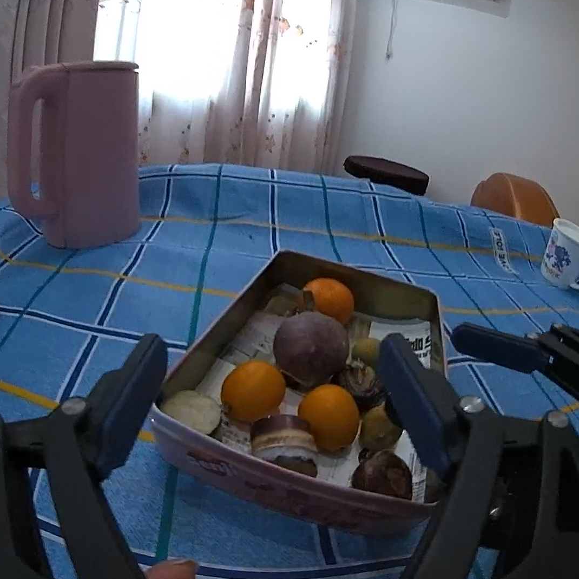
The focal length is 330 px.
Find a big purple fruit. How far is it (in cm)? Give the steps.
Location: (311, 347)
Edge pixels: (279, 324), (341, 370)
Size in pixels = √((341 − 279)² + (370 − 324)²) = 77 px
Real size ≈ 5.0 cm
Distance from the camera = focal length × real size ÷ size in pixels = 330 × 5.0 ÷ 77 = 21.4 cm
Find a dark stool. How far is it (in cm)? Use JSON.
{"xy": [386, 173], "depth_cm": 202.1}
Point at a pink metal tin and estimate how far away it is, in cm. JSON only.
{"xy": [265, 486], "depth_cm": 12.2}
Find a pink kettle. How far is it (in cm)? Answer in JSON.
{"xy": [77, 154], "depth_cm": 30.1}
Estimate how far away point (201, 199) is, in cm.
45.7
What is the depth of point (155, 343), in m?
0.106
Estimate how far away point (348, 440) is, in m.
0.162
